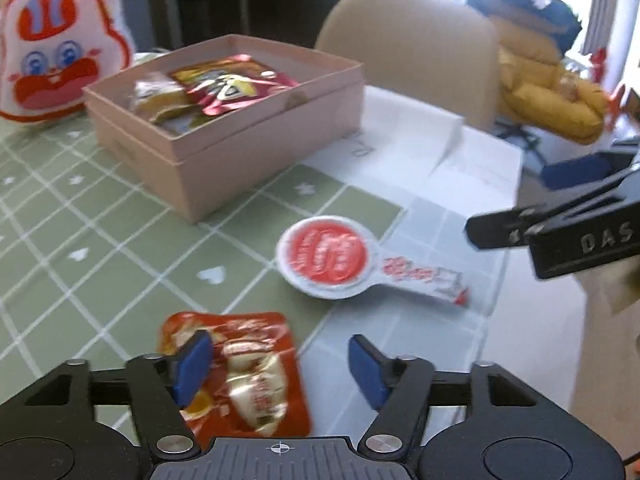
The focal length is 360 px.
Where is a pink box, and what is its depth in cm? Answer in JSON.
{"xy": [197, 170], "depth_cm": 22.0}
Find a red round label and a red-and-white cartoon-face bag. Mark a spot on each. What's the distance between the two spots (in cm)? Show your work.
Red round label: pixel (325, 252), depth ≈ 20.6 cm
Red-and-white cartoon-face bag: pixel (60, 36), depth ≈ 31.6 cm
Gap across the image ≈ 40.4 cm
Depth gap = 31.6 - 20.6 = 11.0 cm
Distance = sqrt(gap across the image^2 + depth gap^2) = sqrt(40.4^2 + 11.0^2) = 41.9 cm
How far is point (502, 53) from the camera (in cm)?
128.7
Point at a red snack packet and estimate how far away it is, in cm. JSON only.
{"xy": [252, 395], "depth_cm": 15.0}
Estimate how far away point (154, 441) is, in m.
0.06
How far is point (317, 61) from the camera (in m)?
0.31
